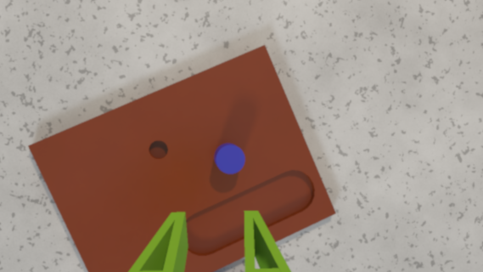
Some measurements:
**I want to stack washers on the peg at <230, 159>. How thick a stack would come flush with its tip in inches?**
0.7 inches

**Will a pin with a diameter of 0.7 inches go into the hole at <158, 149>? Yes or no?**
no

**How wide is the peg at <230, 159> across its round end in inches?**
0.7 inches

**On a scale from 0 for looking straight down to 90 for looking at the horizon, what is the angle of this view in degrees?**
7 deg

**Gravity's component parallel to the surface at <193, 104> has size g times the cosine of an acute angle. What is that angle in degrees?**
90 deg

